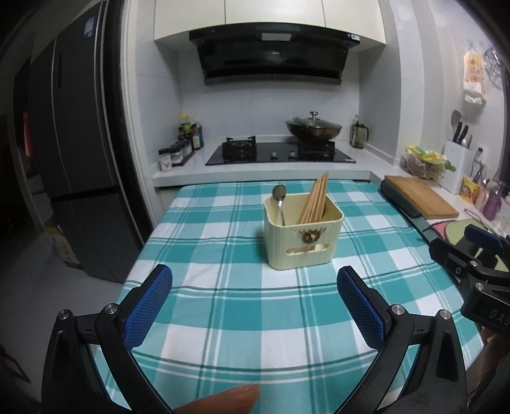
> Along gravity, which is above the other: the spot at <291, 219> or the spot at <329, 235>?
The spot at <329, 235>.
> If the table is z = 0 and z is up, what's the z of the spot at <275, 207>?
9.0 cm.
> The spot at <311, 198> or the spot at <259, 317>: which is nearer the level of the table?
The spot at <259, 317>.
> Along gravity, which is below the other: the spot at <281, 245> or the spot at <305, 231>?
The spot at <281, 245>.
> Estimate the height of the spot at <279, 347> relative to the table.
0.0 cm.
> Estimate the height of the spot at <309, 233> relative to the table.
10.0 cm.
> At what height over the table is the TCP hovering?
24.3 cm.
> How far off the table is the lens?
34.2 cm.
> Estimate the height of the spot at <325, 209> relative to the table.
9.1 cm.
